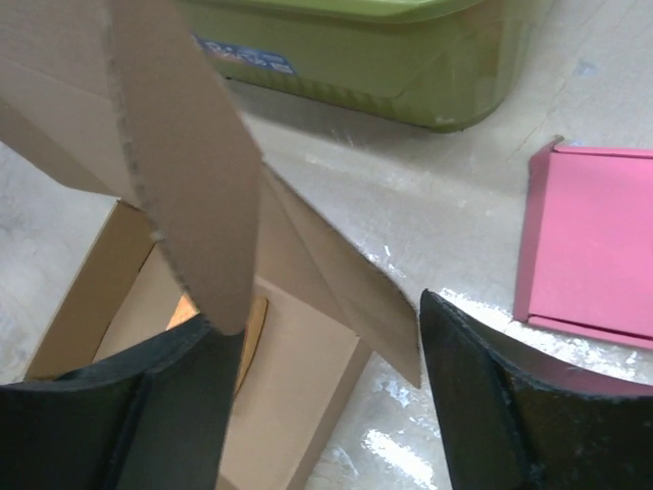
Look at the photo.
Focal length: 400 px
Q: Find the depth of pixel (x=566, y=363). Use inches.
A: About 3.2 inches.
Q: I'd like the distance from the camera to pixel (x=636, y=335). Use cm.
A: About 24.5 centimetres.
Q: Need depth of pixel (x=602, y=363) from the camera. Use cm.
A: About 26.7 centimetres.
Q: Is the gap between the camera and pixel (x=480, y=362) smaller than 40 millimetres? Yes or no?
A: No.
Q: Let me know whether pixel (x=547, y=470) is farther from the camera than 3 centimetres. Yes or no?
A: Yes.
